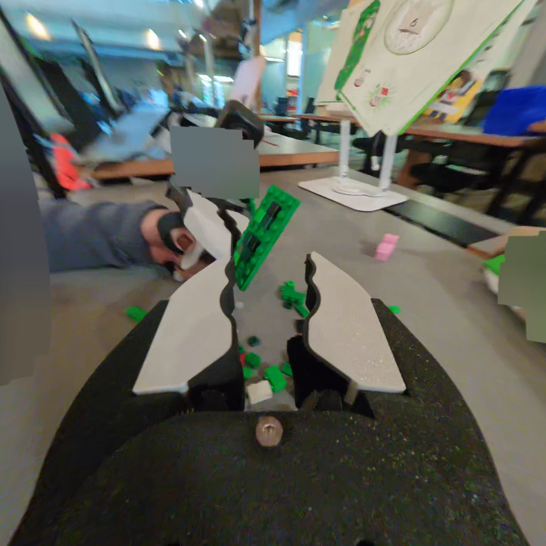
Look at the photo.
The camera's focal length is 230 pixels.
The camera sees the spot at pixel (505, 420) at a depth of 6.2 inches.
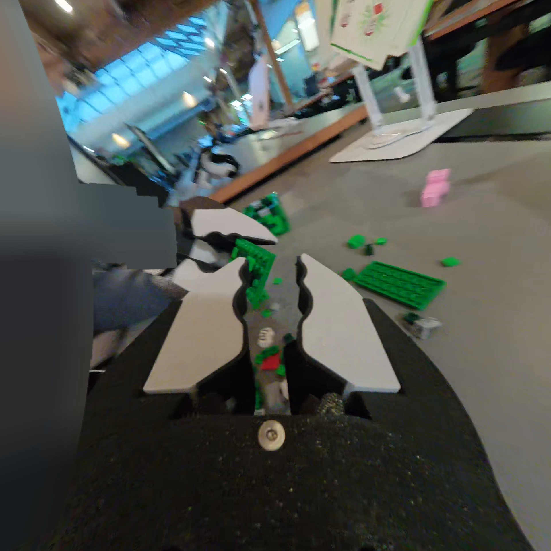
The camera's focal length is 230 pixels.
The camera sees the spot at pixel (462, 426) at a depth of 2.2 inches.
